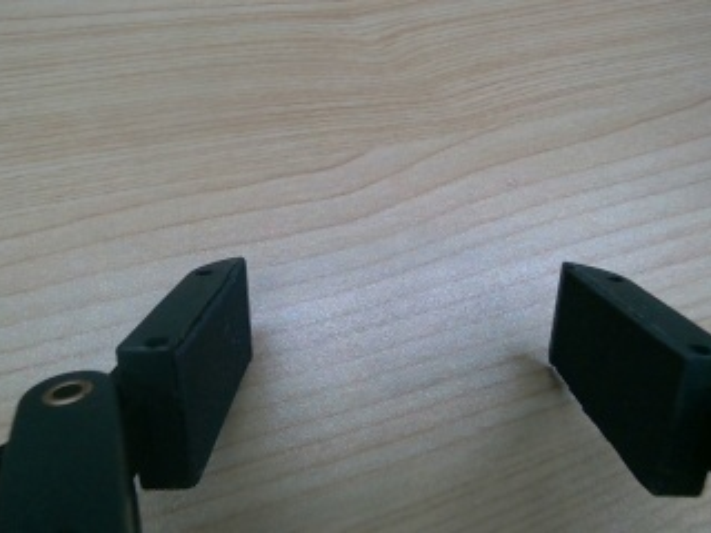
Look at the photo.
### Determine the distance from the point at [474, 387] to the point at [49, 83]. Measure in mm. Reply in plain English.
Best guess: 151 mm.

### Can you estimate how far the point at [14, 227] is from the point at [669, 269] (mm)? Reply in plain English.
They're about 167 mm apart.

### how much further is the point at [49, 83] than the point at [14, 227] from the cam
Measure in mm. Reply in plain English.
Close to 25 mm.

